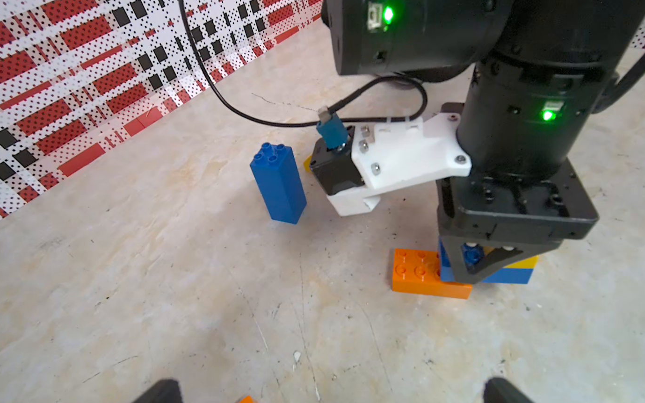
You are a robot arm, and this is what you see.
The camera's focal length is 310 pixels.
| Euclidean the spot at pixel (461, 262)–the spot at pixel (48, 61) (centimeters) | 58.7 |
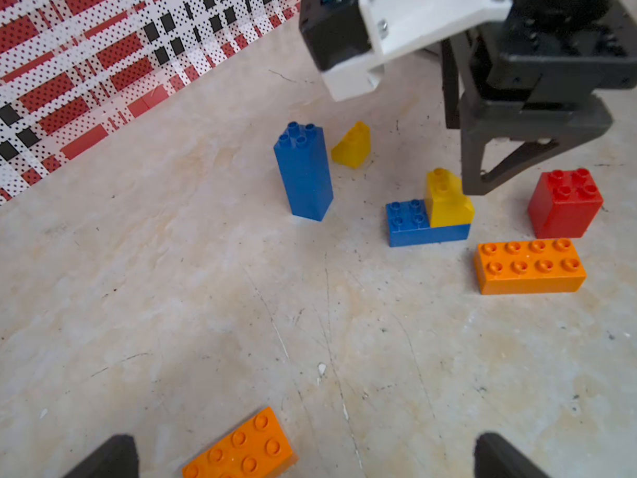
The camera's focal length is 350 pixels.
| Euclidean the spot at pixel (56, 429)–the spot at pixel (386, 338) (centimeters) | 25.6 |
